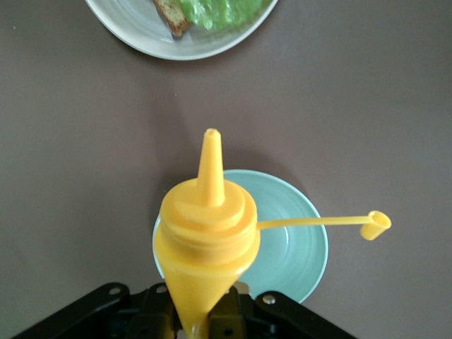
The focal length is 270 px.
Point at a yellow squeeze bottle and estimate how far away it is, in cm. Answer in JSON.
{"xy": [207, 236], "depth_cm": 9.3}
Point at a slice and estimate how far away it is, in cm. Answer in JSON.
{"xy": [171, 15], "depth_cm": 24.9}
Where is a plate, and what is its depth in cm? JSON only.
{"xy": [134, 20], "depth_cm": 26.6}
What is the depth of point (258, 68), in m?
0.28
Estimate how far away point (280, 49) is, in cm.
27.1
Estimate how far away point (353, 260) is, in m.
0.33
